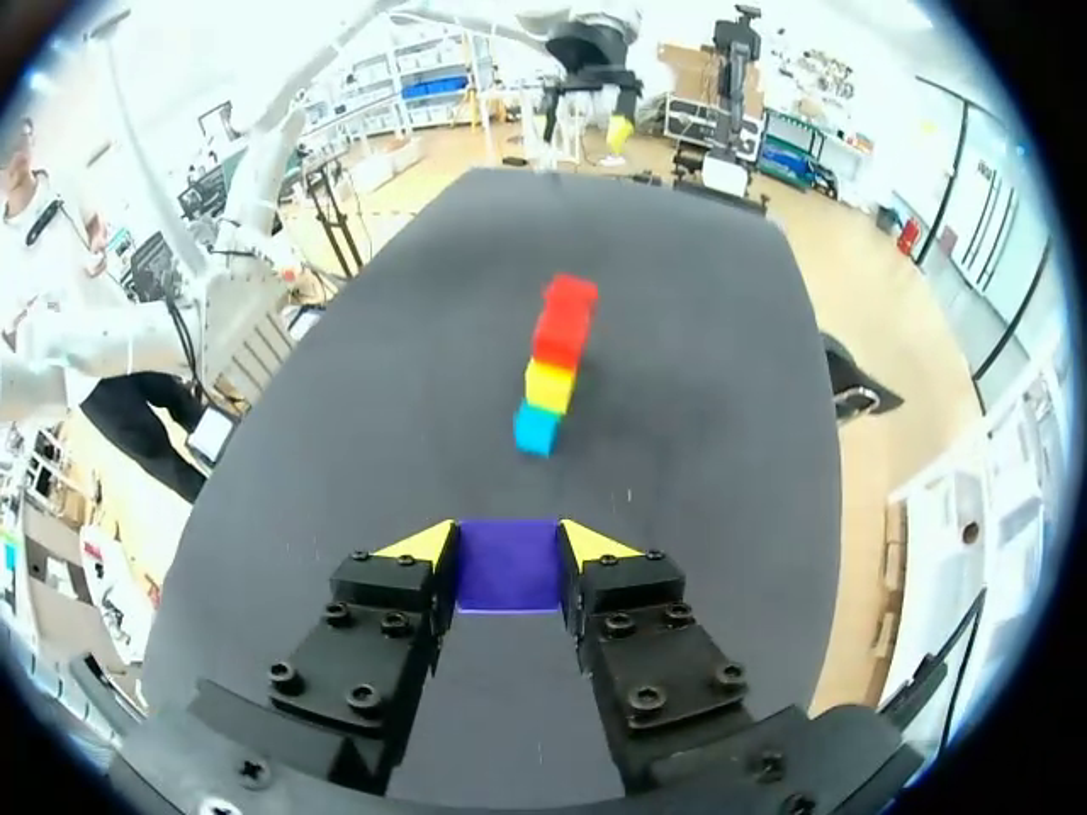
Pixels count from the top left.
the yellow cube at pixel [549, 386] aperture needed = 3.3 centimetres
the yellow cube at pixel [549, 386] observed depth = 24.9 centimetres
